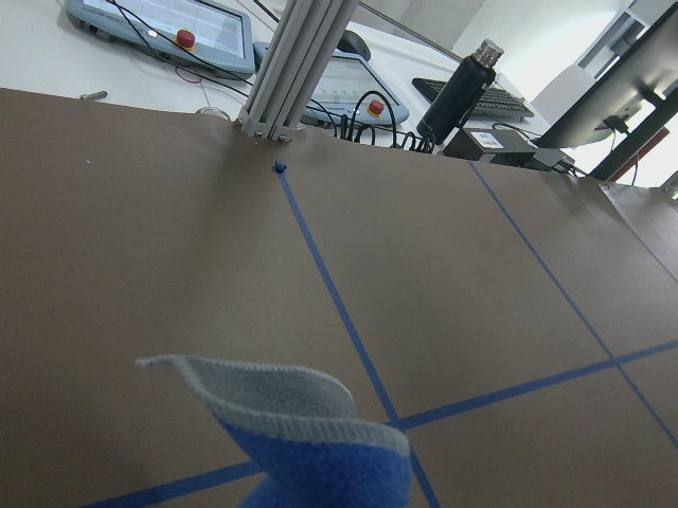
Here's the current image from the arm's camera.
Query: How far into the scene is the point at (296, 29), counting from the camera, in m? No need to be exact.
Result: around 0.51 meters
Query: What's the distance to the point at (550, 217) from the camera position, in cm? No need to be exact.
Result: around 85 centimeters
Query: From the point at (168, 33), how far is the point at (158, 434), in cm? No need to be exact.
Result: around 72 centimeters
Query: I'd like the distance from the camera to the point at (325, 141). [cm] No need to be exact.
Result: around 69 centimeters
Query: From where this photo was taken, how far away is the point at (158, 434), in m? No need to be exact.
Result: around 0.34 meters
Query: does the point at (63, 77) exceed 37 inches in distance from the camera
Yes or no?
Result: no
